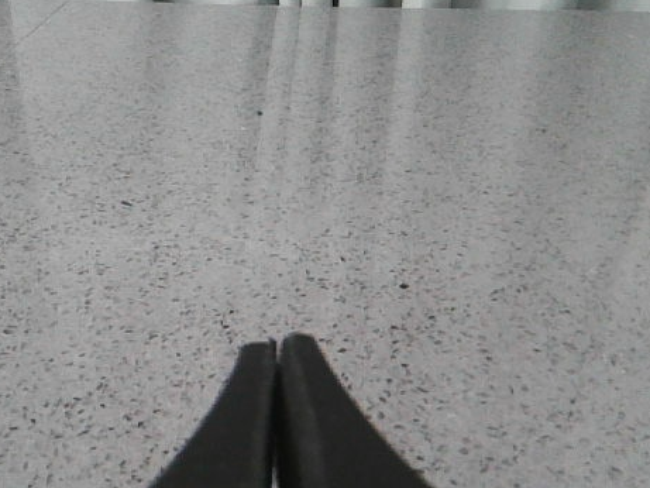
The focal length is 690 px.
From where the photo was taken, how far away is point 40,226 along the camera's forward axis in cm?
28.1

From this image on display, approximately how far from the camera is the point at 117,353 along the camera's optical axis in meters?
0.22

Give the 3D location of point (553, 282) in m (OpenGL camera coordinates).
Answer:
(0.085, -0.014, -0.268)

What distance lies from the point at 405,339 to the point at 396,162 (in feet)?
0.44

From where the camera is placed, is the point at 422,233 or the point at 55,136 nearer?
the point at 422,233

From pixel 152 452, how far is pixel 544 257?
0.560 ft

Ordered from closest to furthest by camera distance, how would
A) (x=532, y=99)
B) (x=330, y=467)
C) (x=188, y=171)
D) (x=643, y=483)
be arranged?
1. (x=330, y=467)
2. (x=643, y=483)
3. (x=188, y=171)
4. (x=532, y=99)

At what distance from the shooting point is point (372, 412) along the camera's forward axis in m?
0.21

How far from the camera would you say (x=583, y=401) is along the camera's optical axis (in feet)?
0.71

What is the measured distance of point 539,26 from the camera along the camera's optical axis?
1.887 ft

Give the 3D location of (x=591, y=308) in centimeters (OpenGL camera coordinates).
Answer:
(9.5, -2.3, -25.7)

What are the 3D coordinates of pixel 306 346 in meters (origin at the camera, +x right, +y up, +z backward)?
(-0.003, -0.016, -0.111)

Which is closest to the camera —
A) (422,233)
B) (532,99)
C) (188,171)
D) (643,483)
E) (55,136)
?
(643,483)

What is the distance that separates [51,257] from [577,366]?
19.2 cm

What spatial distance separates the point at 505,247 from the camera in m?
0.29

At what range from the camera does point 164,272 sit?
10.20 inches

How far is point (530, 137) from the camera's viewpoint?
38.3 centimetres

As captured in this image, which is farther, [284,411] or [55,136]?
[55,136]

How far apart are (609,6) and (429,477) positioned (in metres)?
0.60

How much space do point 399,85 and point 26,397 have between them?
314mm

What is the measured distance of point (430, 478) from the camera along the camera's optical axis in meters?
0.19

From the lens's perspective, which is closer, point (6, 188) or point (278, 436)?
point (278, 436)

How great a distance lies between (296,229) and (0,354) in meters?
0.12
